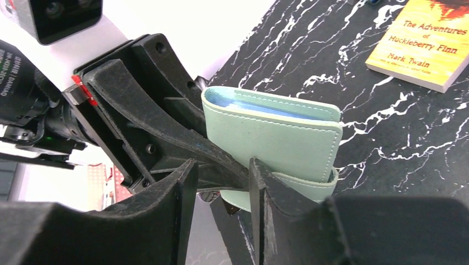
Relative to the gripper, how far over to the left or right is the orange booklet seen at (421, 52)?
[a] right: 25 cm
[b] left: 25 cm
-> a
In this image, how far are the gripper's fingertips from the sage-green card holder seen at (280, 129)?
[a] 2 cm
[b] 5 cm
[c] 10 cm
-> b
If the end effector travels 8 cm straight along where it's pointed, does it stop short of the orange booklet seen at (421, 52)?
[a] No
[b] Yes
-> b
